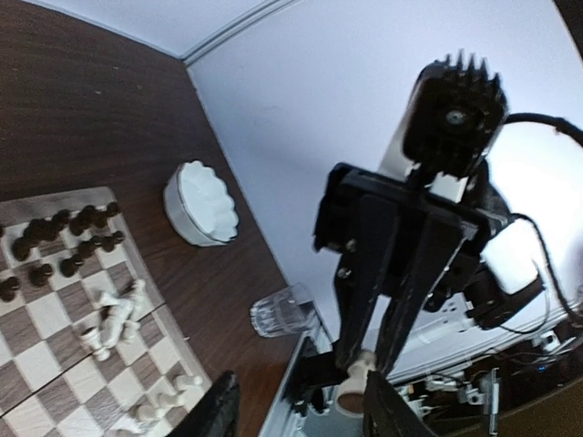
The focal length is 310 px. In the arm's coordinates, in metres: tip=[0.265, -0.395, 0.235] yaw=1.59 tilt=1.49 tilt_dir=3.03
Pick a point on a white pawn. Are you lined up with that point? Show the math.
White pawn: at (89, 337)
Where the gripper would land if lowered vertically: (64, 414)
Error right in the image: about -0.014 m (as if seen from straight overhead; perspective puts the point's pixel right of the landing spot)
Error up in the image: about 0.063 m
Image right, in the arm's axes = (cos(yaw), sin(yaw)) = (cos(1.59), sin(1.59)) = (-0.019, 1.000)
Image up, in the arm's axes = (-sin(yaw), cos(yaw)) = (-1.000, -0.019)
Move = error right * image right + error up * image up = -0.014 * (-0.019, 1.000) + 0.063 * (-1.000, -0.019) = (-0.063, -0.015) m
Target = tip + move = (0.265, -0.395) + (-0.063, -0.015) = (0.202, -0.410) m
Length of the move = sqrt((-0.063)^2 + (-0.015)^2) = 0.065 m
Lined up (within 0.02 m)? 0.065 >= 0.02, so no
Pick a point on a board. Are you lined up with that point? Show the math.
Board: at (57, 391)
Where the gripper would land if lowered vertically: (64, 414)
Error right in the image: about -0.013 m
Error up in the image: about 0.012 m
Image right, in the arm's axes = (cos(yaw), sin(yaw)) = (cos(1.59), sin(1.59)) = (-0.019, 1.000)
Image up, in the arm's axes = (-sin(yaw), cos(yaw)) = (-1.000, -0.019)
Move = error right * image right + error up * image up = -0.013 * (-0.019, 1.000) + 0.012 * (-1.000, -0.019) = (-0.012, -0.013) m
Target = tip + move = (0.265, -0.395) + (-0.012, -0.013) = (0.253, -0.408) m
Length of the move = sqrt((-0.012)^2 + (-0.013)^2) = 0.018 m
Lined up (within 0.02 m)? 0.018 < 0.02, so yes
